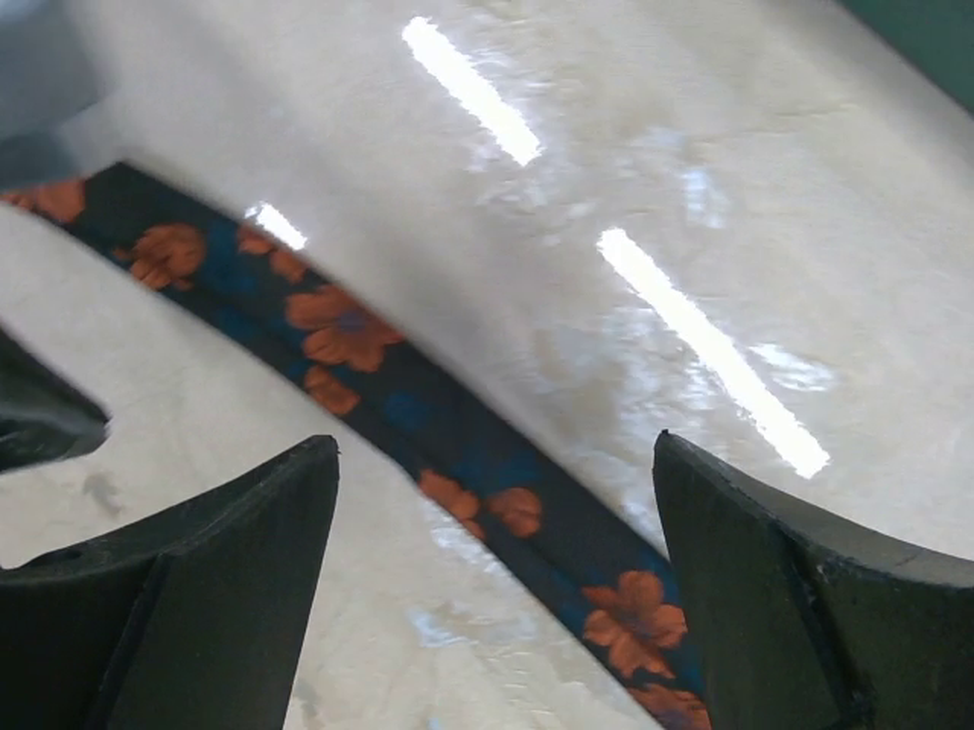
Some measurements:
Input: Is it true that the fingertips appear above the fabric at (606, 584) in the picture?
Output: Yes.
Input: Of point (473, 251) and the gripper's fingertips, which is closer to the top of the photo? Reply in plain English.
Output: Point (473, 251) is nearer the top of the photo than the gripper's fingertips.
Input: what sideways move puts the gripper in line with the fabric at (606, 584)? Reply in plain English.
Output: My estimate is 4.4 cm to the right.
